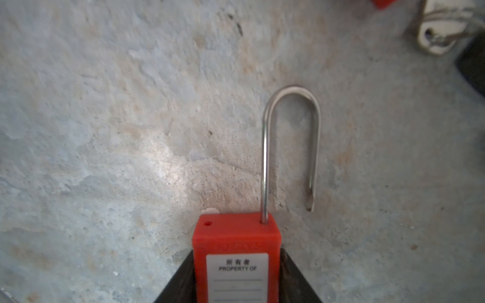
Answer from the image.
- In the image seen by the wrist camera, must the arm shift upward or downward to aim at the shackle?
- Up.
- How far off are the gripper fingertips from the padlock? Round it.
- About 0.03 meters.
- Does the end effector need a leftward or rightward shift to align with the shackle?
- Right.
